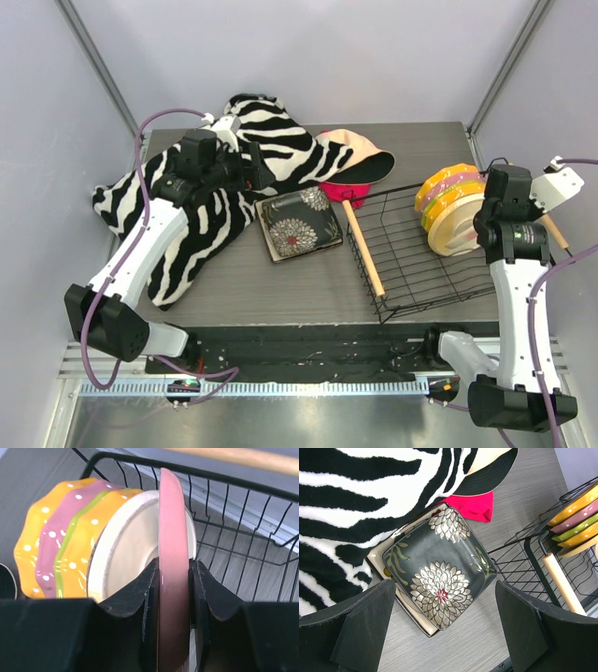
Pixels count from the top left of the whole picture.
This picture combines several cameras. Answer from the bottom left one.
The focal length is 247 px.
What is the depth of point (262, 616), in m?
0.035
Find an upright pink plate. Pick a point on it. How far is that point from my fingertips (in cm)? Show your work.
Where the fingertips would meet: pixel (178, 566), depth ≈ 14.9 cm
Upright pink plate: pixel (170, 530), depth ≈ 13.5 cm
Ahead = object depth - fingertip depth = 13.5 - 14.9 = -1.4 cm
Right of the fingertips ≈ -0.4 cm
Down from the fingertips ≈ -2.1 cm
Straight-line distance = √(ahead² + right² + down²) = √((-1.4)² + (-0.4)² + (-2.1)²) = 2.6 cm
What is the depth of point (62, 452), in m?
0.538
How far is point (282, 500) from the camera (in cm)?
34.0
